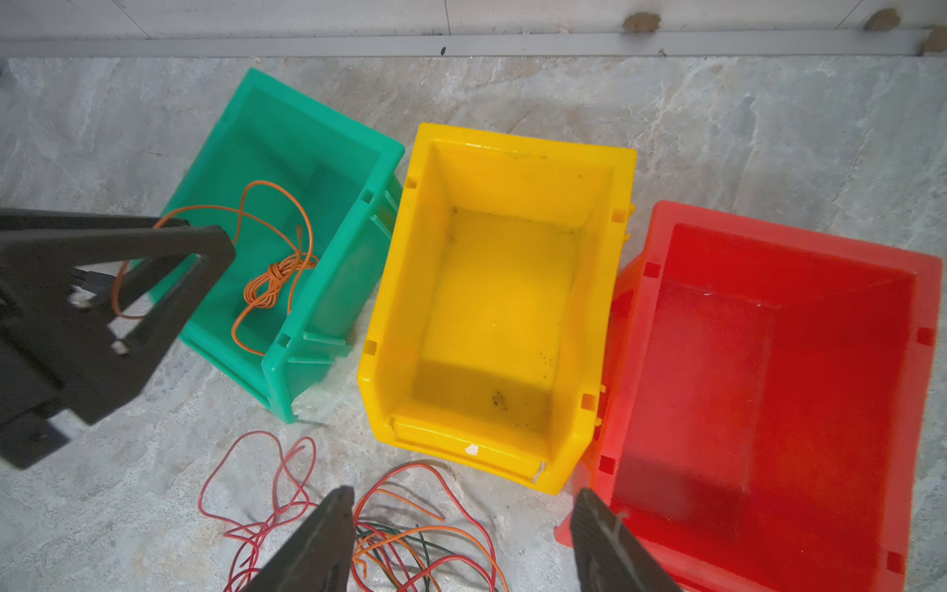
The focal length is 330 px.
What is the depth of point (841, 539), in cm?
16.2
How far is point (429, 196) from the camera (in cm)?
20.6
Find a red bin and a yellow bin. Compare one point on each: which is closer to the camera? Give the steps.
Red bin: pixel (768, 256), depth: about 16.9 cm
Yellow bin: pixel (512, 169), depth: about 19.8 cm
Compare the depths: 16.9 < 19.8
Answer: red bin
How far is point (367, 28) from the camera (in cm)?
30.6
